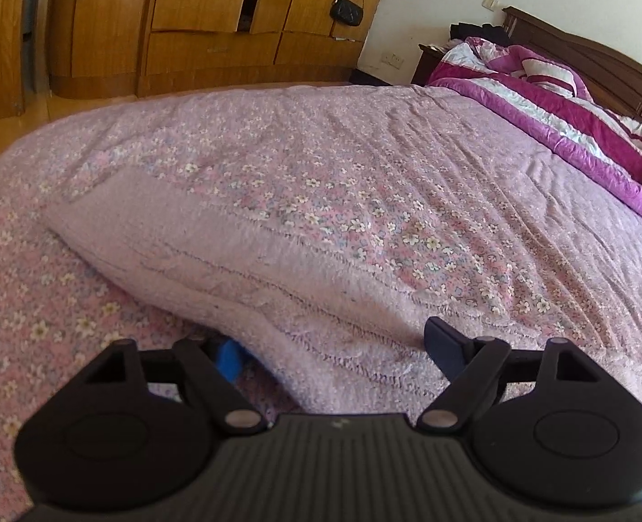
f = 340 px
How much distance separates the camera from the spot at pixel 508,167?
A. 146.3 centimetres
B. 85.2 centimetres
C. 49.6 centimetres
C
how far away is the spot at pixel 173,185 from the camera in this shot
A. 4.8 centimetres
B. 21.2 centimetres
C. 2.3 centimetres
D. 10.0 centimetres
B
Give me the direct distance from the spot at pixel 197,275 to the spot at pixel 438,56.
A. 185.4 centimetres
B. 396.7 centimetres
A
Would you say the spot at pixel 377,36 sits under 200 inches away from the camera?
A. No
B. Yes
B
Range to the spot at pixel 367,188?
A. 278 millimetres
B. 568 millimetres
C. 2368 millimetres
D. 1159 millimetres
A
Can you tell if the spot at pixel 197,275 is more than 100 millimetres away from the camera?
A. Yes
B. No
A
